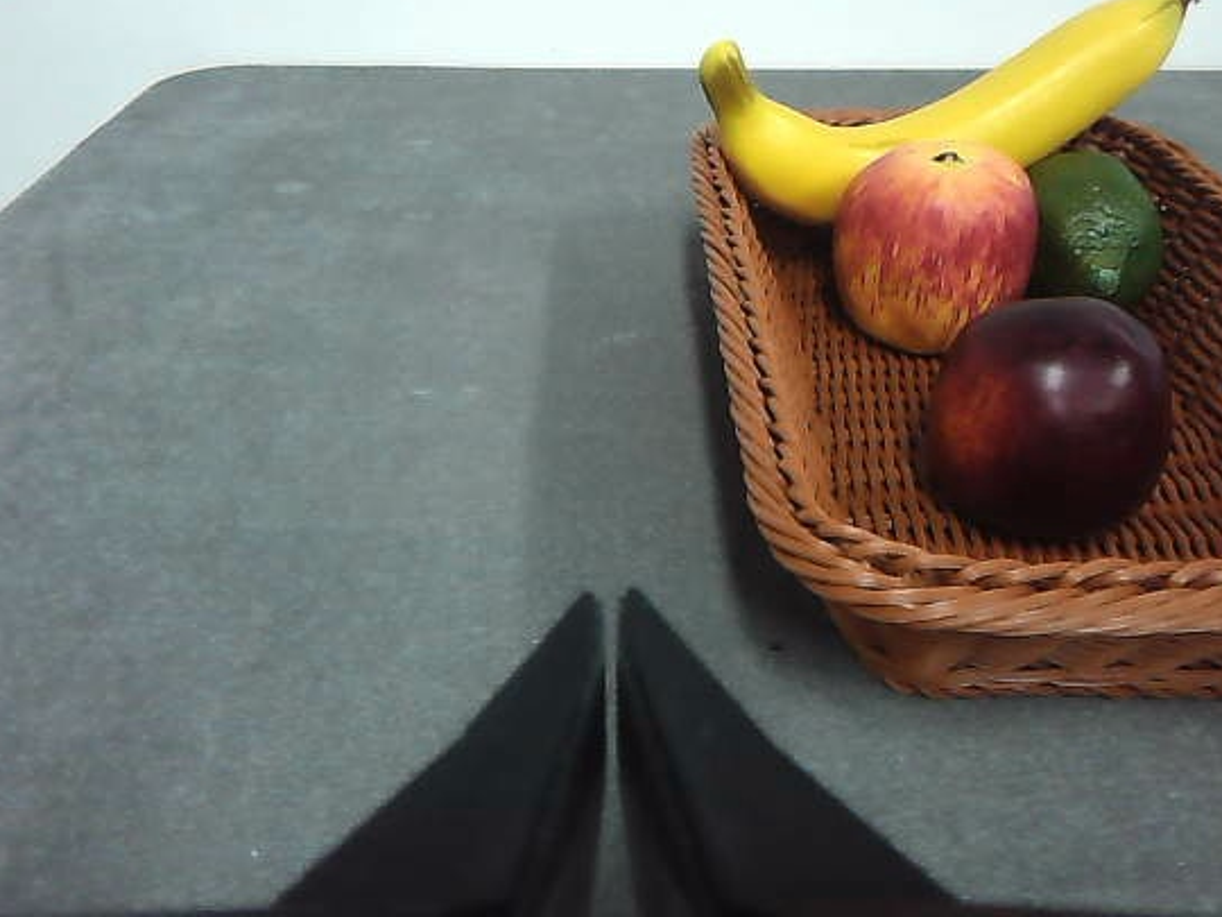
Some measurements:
<question>Looking at the picture, what's the actual width of the red-and-yellow apple at (935,227)?
A: 13.7 cm
B: 58.1 cm
C: 6.7 cm
D: 28.2 cm</question>
<answer>C</answer>
<question>Camera-to-banana range?
A: 76.0 cm
B: 39.5 cm</question>
<answer>B</answer>
